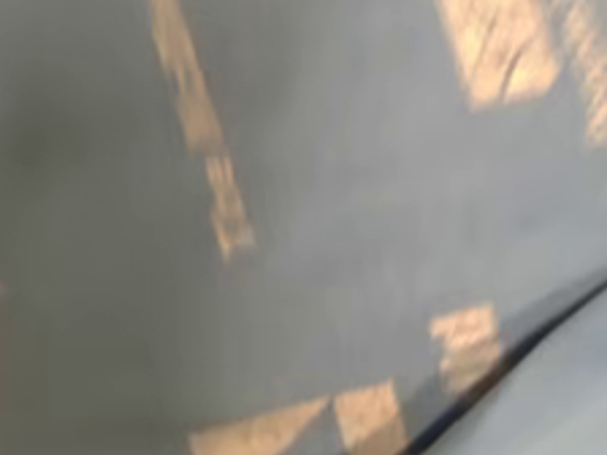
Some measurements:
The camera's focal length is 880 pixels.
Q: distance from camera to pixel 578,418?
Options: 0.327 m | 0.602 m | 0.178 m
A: 0.178 m
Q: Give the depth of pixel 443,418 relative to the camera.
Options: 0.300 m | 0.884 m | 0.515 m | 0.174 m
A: 0.174 m
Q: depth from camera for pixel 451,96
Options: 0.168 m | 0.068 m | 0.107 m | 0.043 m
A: 0.168 m
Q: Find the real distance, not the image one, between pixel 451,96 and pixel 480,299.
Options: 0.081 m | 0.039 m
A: 0.039 m
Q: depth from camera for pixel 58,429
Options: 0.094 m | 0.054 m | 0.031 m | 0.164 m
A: 0.164 m
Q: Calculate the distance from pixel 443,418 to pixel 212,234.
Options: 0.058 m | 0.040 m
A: 0.058 m
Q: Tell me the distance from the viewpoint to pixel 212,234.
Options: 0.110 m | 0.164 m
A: 0.164 m
